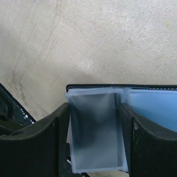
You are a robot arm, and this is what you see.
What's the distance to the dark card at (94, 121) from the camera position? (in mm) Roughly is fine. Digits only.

151

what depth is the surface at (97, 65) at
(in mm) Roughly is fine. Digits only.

160

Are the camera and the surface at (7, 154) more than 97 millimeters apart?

No

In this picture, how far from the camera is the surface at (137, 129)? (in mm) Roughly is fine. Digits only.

83

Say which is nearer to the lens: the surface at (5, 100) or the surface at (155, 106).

surface at (155, 106)

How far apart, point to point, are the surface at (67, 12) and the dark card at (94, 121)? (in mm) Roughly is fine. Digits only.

128

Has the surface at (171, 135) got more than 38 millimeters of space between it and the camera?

Yes

